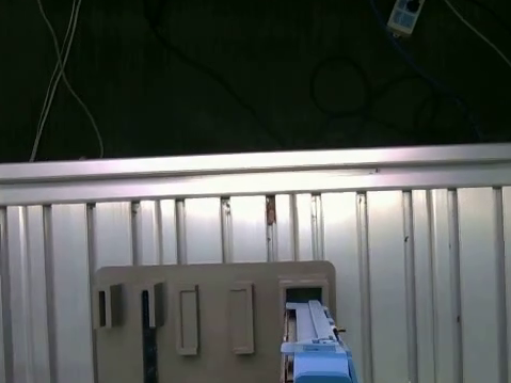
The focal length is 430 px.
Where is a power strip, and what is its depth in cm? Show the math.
Pixel: (410, 1)
Edges: (394, 6), (419, 16)
Span in pixels = sqrt((419 - 394)^2 + (16 - 6)^2) = 27 px
Real span: about 7.5 cm
Distance from the camera = focal length * real span / span in pixels = 430 * 7.5 / 27 = 119.4 cm
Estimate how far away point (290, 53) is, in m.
1.20
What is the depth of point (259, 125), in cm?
120.3
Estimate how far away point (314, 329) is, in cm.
19.0
